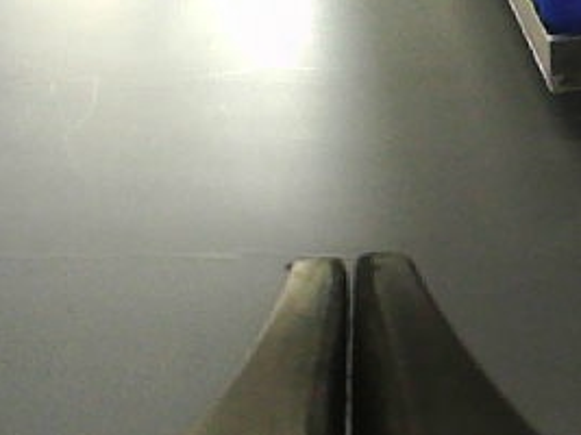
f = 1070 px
Out of the spot at <72, 138> and the spot at <179, 1>, the one further from the camera is the spot at <179, 1>.
The range from the camera to the spot at <466, 168> is 1.90 m.
The camera sees the spot at <475, 157> at a depth of 1.94 m.
As the crow flies, the spot at <466, 168> to the spot at <72, 138> is 0.73 m.
Seen from the camera, the spot at <16, 166> lies at a depth of 1.95 m.
Along the camera's viewing axis, the spot at <455, 264> is 1.68 m out.
The spot at <179, 1> and the spot at <475, 157> sit about 0.96 m from each other.
